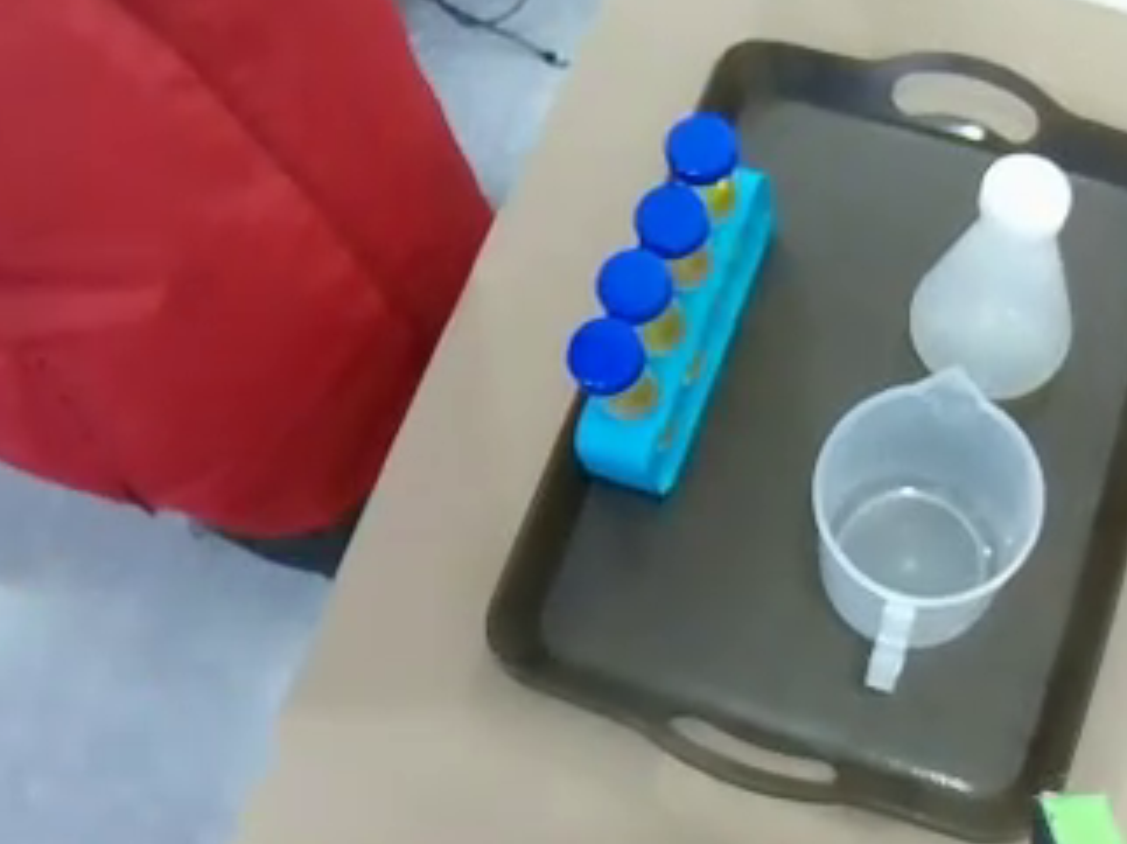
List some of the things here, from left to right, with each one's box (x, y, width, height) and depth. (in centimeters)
- blue tube rack: [574, 165, 203, 332], 60.0 cm
- clear plastic container: [812, 371, 231, 322], 62.3 cm
- white plastic bottle: [910, 154, 161, 245], 56.5 cm

